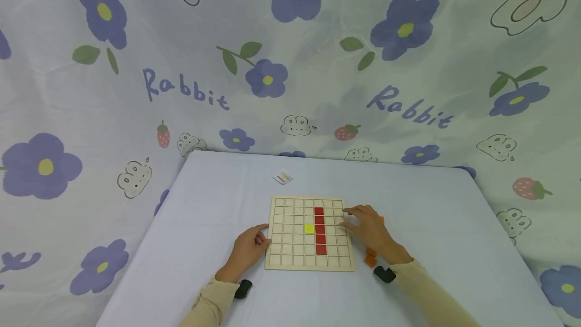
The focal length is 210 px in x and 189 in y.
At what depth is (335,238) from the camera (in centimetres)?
55.9

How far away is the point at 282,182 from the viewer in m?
0.676

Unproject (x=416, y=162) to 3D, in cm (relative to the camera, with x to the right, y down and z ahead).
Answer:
(43.4, -0.3, 75.6)

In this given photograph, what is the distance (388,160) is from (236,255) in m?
0.595

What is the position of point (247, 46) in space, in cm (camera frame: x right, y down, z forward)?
(-10.6, -28.4, 46.1)

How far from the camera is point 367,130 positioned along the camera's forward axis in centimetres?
63.7

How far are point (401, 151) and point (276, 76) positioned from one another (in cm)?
48.4

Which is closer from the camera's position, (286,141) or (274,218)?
(274,218)

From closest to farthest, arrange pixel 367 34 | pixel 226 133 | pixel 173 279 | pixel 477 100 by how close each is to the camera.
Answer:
1. pixel 367 34
2. pixel 173 279
3. pixel 477 100
4. pixel 226 133

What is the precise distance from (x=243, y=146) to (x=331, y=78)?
392 mm

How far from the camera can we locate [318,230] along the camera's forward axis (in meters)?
0.574

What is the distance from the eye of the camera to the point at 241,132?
2.238ft

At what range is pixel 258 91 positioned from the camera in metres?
0.546

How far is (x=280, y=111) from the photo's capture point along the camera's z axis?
1.970 ft

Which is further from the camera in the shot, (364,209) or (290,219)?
(290,219)

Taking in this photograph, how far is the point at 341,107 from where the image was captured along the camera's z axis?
1.866ft

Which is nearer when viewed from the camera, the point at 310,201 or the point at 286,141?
the point at 310,201

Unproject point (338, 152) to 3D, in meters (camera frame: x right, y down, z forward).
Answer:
(0.150, -0.040, 0.733)

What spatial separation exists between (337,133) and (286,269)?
439mm

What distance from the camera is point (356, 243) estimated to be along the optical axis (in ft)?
1.814

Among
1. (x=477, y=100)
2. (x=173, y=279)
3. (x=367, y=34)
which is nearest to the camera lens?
(x=367, y=34)

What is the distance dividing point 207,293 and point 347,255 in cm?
32.8

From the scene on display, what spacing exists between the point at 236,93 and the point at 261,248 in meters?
0.443
